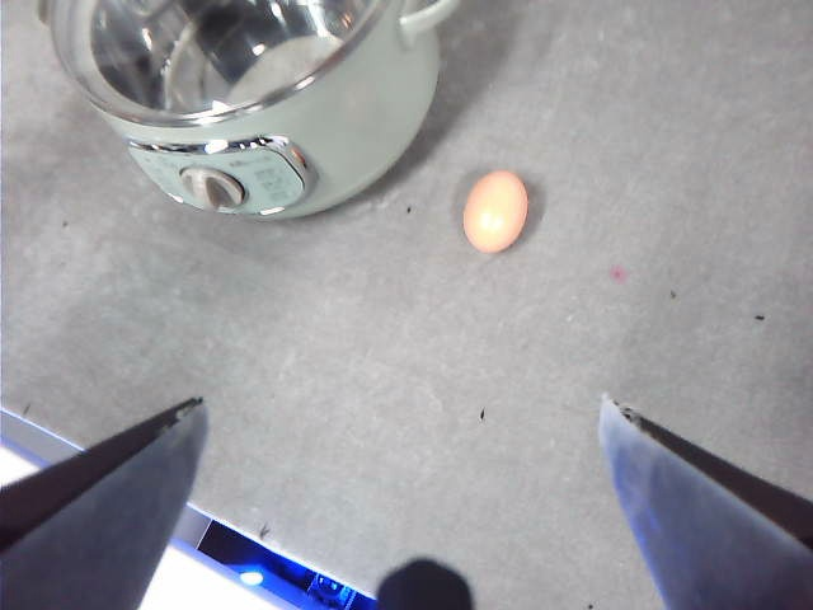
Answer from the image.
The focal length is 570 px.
### Is the egg less than 8.5 cm in width?
Yes.

### Horizontally in the photo, is the path from the egg to the pot seen at x=255, y=115 to the right or to the left?
Left.

### Up or down in the image: which way must the pot seen at x=255, y=115 move to reach the egg?
Down.

